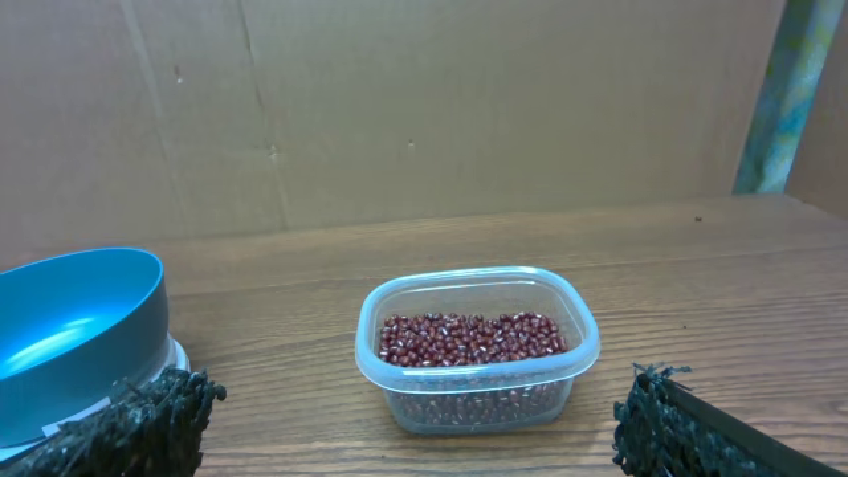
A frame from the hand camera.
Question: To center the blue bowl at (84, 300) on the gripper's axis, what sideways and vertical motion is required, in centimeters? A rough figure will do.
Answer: 29 centimeters left, then 13 centimeters down

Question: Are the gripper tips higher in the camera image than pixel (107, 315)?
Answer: No

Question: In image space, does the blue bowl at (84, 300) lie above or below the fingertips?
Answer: Above

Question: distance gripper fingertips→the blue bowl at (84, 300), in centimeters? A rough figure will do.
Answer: Approximately 40 centimeters

